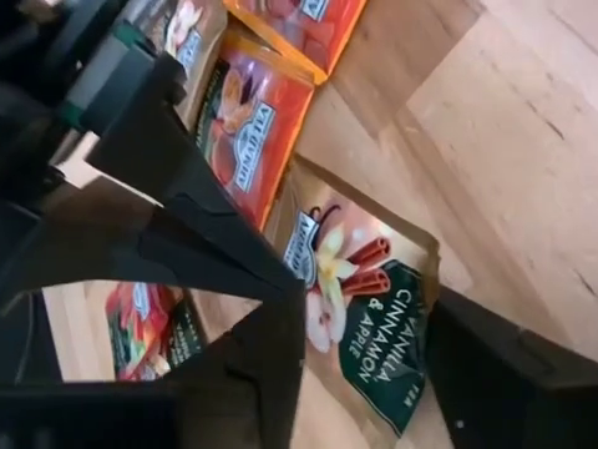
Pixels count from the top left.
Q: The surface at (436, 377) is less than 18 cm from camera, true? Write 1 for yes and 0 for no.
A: 1
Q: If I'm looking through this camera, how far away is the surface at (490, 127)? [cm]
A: ~7.9 cm.
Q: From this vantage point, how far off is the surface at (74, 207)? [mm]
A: ~115 mm.
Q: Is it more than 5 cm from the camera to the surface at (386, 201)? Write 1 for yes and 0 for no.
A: 1
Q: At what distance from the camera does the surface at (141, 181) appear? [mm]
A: ~117 mm.
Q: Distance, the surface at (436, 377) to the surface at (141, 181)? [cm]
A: ~9.3 cm.
